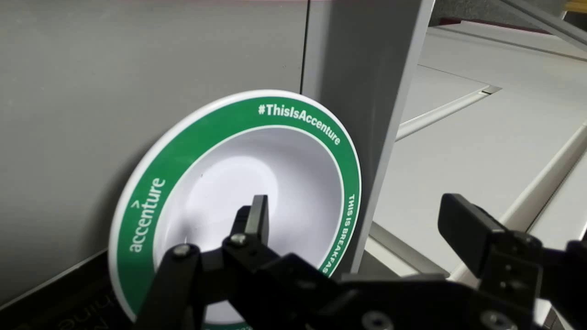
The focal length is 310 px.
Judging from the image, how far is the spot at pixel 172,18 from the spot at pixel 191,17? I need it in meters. The distance from the spot at pixel 172,18 to the spot at pixel 191,17 is 0.010 m.
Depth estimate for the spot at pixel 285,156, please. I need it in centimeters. From where the picture was taken, the spot at pixel 285,156 is about 21.7 cm away.
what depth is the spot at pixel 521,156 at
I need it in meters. The spot at pixel 521,156 lies at roughly 0.458 m from the camera.
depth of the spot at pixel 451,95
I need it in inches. The spot at pixel 451,95 appears at a camera distance of 25.5 in.
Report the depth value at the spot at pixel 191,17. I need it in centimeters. The spot at pixel 191,17 sits 15.9 cm from the camera.
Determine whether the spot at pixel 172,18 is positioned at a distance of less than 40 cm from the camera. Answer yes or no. Yes.
